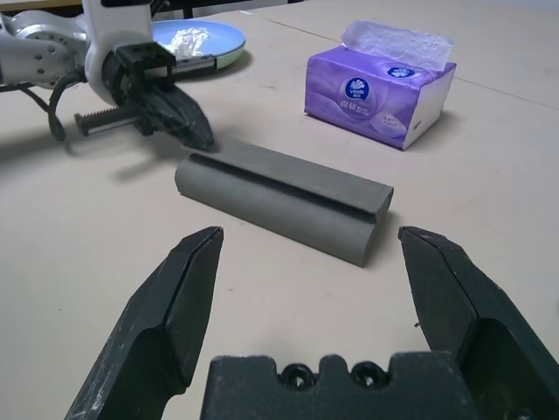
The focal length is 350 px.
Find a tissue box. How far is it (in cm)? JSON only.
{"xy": [381, 98], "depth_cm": 31.1}
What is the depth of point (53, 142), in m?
0.332
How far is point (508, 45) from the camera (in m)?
0.606
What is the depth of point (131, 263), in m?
0.216
